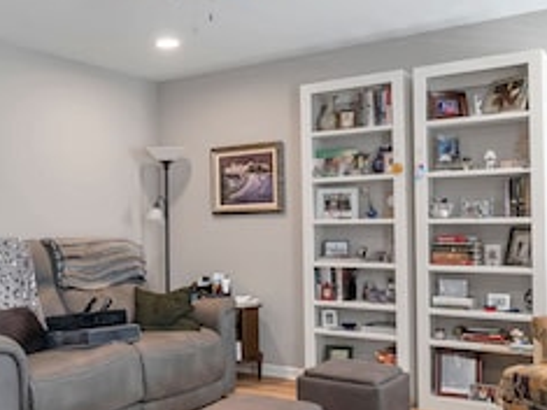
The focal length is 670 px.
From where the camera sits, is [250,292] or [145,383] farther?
[250,292]

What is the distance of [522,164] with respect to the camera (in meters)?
4.50

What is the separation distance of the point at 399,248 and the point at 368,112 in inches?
38.4

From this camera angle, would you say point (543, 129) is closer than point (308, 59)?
Yes

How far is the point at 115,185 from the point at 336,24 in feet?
7.14

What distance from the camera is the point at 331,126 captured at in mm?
5090

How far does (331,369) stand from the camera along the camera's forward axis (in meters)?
3.56

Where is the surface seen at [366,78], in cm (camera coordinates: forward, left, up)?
(479, -60, 87)

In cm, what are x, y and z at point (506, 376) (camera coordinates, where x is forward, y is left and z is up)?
(373, -115, -88)

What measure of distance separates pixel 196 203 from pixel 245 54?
1341 millimetres

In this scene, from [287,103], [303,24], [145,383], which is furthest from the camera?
[287,103]

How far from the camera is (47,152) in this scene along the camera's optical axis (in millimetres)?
4796

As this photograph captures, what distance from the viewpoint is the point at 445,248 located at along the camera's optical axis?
4.69 meters

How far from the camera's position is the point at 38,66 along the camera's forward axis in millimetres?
4742

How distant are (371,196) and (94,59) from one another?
91.8 inches

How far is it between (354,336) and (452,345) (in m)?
0.68

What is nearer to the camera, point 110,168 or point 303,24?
point 303,24

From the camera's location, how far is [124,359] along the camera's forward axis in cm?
363

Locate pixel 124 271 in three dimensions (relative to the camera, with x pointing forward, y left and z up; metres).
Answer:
(4.79, 1.10, -0.49)

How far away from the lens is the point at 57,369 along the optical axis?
325cm

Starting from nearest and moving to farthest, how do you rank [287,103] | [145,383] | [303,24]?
[145,383] < [303,24] < [287,103]

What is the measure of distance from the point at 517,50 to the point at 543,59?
0.31 metres

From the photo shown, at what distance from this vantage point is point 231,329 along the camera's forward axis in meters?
4.61
